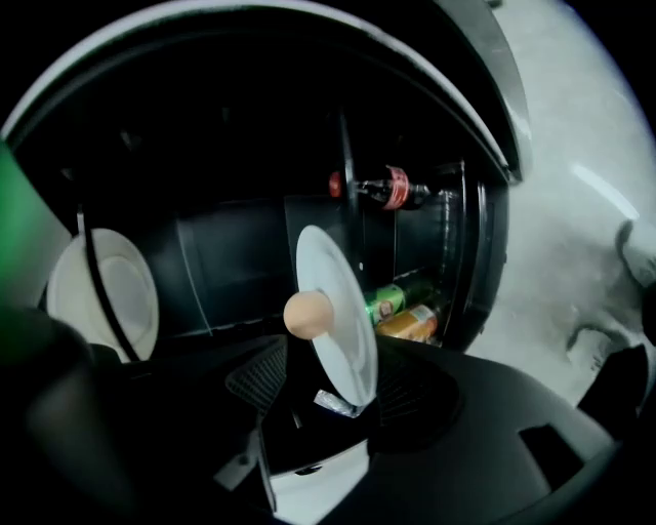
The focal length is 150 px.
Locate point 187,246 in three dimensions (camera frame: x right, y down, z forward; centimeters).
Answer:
(-25.9, -2.6, 22.8)

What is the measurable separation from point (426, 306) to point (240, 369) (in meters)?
0.318

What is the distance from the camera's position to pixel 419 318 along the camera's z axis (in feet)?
0.748

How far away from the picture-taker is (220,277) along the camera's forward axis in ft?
0.858

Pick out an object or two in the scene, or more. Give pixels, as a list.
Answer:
- brown egg (304, 314)
- small round white plate (343, 337)

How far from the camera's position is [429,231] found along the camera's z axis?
0.340 meters

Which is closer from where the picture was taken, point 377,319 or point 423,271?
point 377,319

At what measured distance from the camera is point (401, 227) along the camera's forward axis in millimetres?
309

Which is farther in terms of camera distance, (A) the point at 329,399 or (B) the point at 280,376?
(A) the point at 329,399

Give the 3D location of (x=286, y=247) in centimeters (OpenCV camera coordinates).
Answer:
(-7.7, -2.5, 28.6)

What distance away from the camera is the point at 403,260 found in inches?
12.96

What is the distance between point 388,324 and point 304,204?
250 mm

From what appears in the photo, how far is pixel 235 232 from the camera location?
0.251m

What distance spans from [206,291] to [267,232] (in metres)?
0.172

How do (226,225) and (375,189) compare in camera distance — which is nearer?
(375,189)

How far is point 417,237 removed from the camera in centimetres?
32.9

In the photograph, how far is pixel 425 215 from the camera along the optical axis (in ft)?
1.072

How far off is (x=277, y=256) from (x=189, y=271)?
17.8 cm
